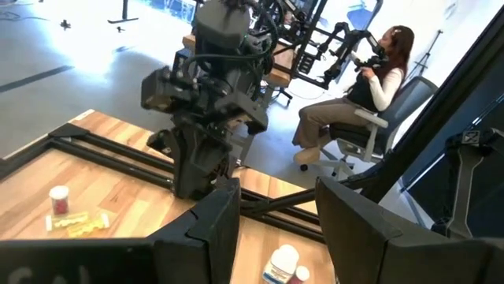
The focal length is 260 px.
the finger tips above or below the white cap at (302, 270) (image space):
above
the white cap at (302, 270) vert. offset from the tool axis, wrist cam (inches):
down by 13.4
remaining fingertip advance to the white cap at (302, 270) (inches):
11.0
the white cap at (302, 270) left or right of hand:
right
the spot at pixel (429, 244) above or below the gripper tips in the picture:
below
